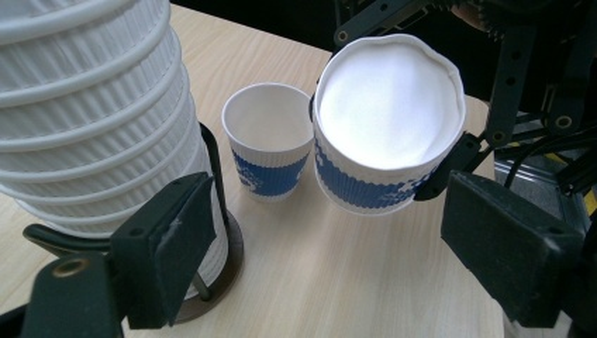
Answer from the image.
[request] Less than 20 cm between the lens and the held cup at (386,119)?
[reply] Yep
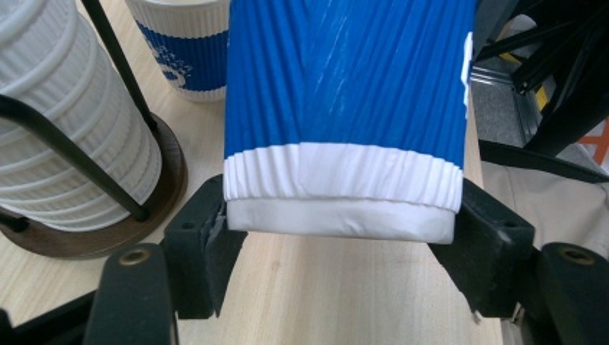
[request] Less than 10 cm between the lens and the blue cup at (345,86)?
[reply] Yep
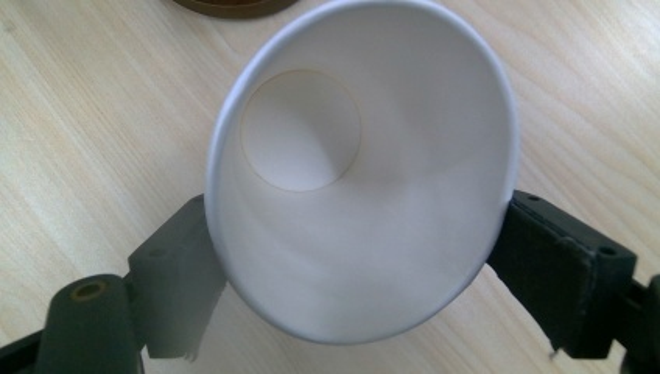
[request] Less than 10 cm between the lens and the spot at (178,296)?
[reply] Yep
